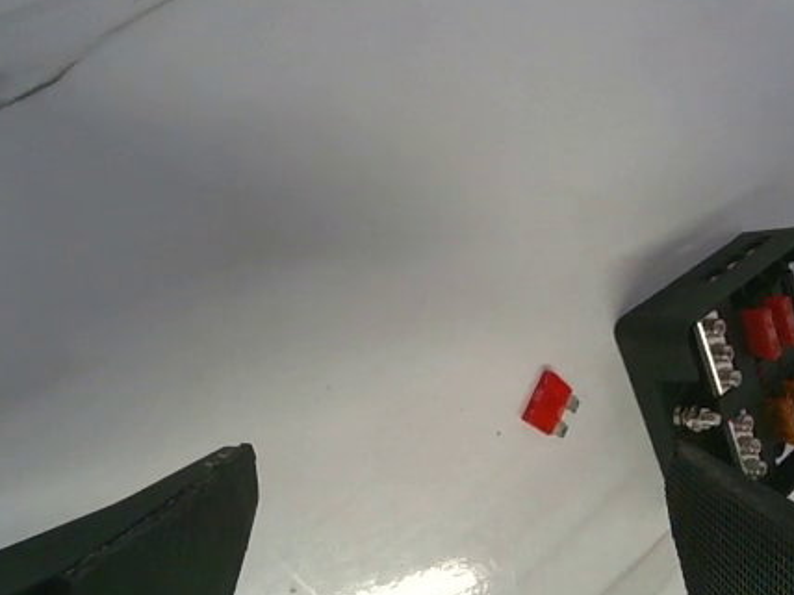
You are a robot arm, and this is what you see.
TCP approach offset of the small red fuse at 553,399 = 67 millimeters
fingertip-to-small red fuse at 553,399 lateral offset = Right: 38 millimeters
